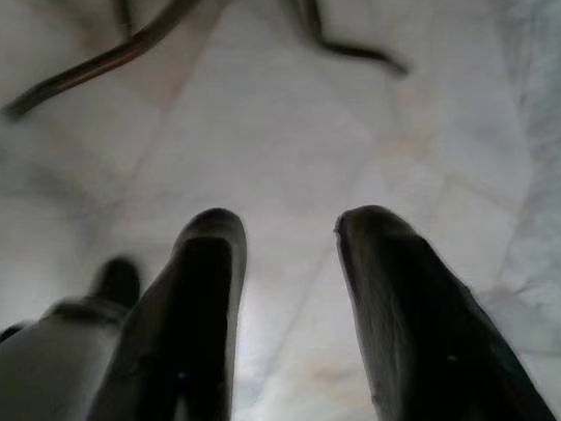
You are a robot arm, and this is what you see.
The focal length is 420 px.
Depth of the spot at pixel column 425, row 89 from the viewer?
a: 79 cm
b: 159 cm
a
From the camera, how far is the spot at pixel column 559, row 345?
a: 57 cm
b: 81 cm
b
Depth order question: does the spot at pixel column 115, row 207 come after the spot at pixel column 491, row 57 going away from the camera?
a: No
b: Yes
a
Between the spot at pixel column 286, row 318 and the spot at pixel column 551, row 177, what's closest to the camera?
a: the spot at pixel column 286, row 318
b: the spot at pixel column 551, row 177
a
Range to the spot at pixel column 281, row 393?
a: 69 cm
b: 34 cm
a
